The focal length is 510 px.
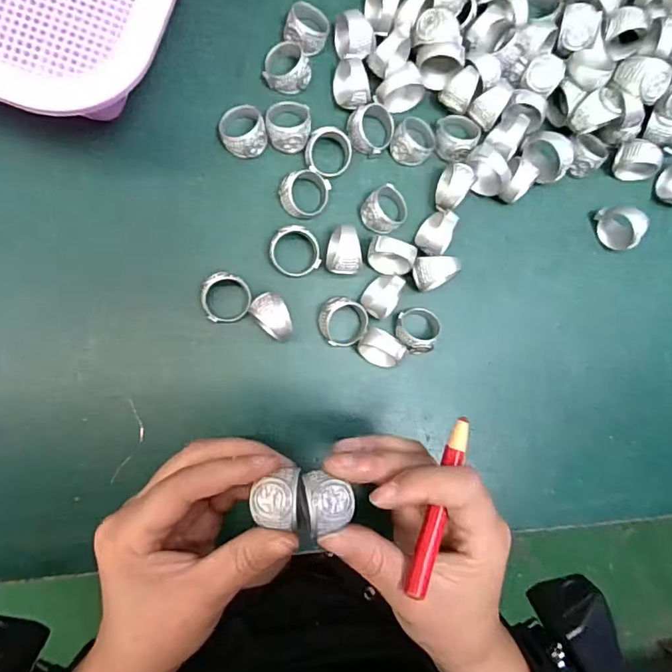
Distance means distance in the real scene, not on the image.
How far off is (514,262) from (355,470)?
18.2 cm

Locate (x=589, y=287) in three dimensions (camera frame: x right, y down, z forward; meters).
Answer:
(0.156, -0.030, 0.319)

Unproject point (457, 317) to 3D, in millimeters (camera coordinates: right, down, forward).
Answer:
(72, -11, 304)

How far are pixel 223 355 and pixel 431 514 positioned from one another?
142mm

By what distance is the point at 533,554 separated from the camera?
103.6 centimetres

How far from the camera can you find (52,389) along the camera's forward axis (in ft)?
0.891

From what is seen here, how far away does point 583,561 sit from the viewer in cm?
105.2

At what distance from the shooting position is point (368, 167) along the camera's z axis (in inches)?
11.94

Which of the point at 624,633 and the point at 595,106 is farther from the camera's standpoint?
the point at 624,633

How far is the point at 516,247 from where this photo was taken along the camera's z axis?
1.033 ft

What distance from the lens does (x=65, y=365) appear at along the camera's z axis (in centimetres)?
27.4

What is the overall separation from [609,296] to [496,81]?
145 mm

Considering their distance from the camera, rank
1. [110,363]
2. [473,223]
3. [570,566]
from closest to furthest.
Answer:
[110,363], [473,223], [570,566]

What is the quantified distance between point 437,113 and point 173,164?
15.5 centimetres

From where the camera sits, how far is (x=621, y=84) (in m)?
0.285

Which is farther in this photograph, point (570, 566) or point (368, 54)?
point (570, 566)

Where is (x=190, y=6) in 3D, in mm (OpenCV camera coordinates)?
(-82, -185, 298)

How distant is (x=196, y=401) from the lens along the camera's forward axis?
280 mm

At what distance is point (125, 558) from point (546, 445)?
0.236 m

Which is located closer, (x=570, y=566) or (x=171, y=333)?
(x=171, y=333)

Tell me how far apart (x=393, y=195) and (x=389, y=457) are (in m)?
0.156

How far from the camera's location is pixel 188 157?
0.950ft

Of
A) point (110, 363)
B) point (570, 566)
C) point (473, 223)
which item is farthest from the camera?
point (570, 566)
